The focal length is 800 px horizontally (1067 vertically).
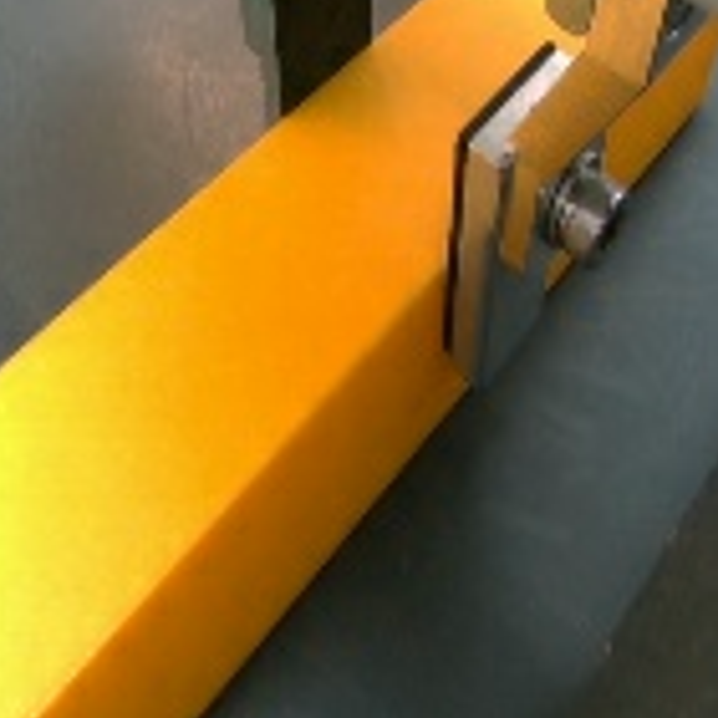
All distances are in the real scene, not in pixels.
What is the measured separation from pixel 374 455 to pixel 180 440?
38mm

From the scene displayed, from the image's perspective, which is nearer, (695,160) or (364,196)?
(364,196)

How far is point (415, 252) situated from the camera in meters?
0.121

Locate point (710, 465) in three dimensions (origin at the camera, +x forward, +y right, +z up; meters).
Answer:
(0.155, 0.069, -0.016)

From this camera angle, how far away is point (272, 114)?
0.487ft

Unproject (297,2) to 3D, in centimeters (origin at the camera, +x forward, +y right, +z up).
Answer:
(13.5, -1.0, 4.5)

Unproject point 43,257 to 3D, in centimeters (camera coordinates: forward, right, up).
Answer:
(17.4, -6.9, 1.7)

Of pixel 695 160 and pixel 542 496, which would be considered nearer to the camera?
pixel 542 496

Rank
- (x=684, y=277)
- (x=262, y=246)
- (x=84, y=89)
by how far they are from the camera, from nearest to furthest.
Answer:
(x=262, y=246) → (x=684, y=277) → (x=84, y=89)

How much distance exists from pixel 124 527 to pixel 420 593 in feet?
0.199

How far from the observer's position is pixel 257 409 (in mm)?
107

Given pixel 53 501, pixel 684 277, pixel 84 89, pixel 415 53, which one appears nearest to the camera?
pixel 53 501

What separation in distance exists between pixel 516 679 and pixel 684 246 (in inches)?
3.52

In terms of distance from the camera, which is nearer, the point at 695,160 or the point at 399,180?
the point at 399,180

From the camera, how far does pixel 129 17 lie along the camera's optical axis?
0.697 ft

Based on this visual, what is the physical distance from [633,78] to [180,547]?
7.3 cm

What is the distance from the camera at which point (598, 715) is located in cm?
11.9

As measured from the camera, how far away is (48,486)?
3.98 inches

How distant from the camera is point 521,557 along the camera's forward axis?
14.5 centimetres

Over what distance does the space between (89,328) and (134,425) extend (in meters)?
0.015

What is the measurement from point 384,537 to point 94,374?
60 millimetres

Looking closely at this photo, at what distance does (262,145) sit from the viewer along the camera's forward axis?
0.131 m

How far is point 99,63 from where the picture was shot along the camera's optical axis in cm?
20.4
